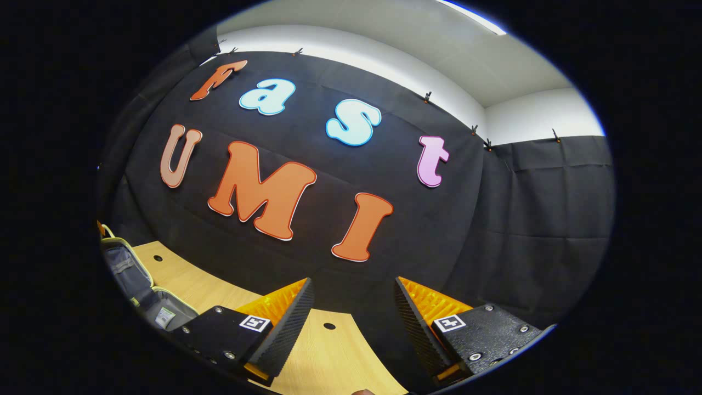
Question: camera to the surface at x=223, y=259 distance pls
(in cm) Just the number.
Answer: 53.6

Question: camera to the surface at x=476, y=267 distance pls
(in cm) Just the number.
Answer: 66.3

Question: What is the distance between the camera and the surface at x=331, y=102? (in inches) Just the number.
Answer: 23.3

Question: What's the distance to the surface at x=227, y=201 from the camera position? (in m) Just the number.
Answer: 0.523

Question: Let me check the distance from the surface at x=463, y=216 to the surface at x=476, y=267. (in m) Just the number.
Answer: 0.313

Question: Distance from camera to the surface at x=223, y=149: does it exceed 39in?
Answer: No.

